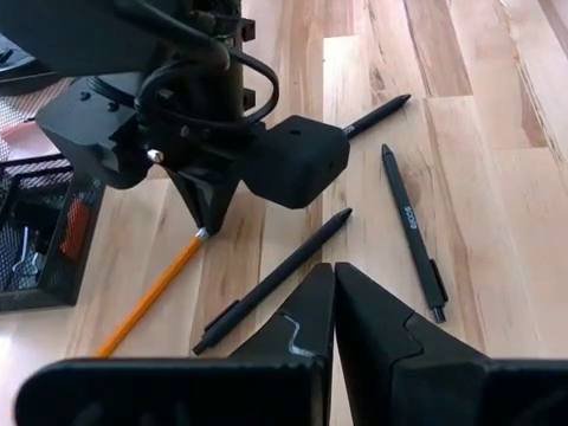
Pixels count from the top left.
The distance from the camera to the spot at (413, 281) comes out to 24.9 cm.
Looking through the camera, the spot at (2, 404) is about 25.5 cm away.
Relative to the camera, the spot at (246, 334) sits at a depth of 25.0 cm.
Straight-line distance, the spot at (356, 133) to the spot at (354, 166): 3.3 cm.
